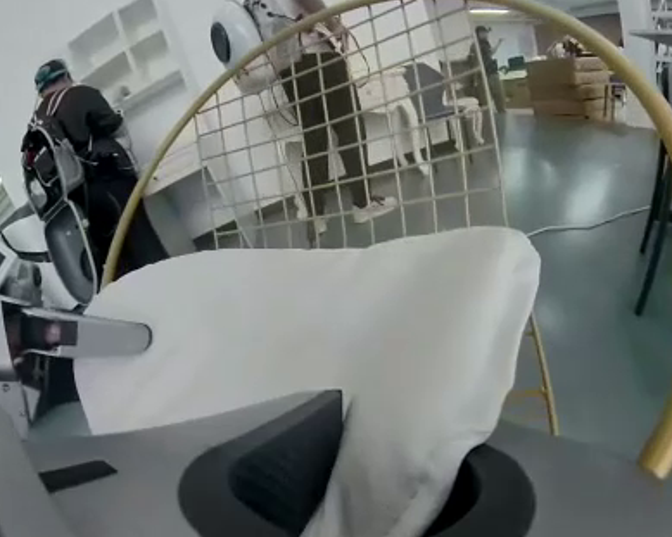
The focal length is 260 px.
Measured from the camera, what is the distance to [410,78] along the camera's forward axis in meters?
1.659

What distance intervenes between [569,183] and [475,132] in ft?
3.485

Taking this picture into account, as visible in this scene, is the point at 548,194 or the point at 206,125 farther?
the point at 206,125

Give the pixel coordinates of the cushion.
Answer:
(323, 337)

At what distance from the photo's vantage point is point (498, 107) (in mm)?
3400

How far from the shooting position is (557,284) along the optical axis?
65.3 centimetres

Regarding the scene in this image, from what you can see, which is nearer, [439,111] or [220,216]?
[439,111]

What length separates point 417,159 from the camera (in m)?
1.780

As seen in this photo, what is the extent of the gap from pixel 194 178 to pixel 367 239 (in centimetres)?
157.4

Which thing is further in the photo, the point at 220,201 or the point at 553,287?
the point at 220,201

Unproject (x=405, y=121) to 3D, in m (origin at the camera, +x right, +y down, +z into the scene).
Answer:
(0.537, -1.188, 1.901)

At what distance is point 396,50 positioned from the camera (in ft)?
5.504

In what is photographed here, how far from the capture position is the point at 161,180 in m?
1.331

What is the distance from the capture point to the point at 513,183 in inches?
50.54

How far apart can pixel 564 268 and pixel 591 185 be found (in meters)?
0.804

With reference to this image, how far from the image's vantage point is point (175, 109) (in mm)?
1557

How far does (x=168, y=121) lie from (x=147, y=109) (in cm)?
19.1

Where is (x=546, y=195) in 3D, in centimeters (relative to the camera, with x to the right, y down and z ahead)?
(105.6, -37.5, 105.9)
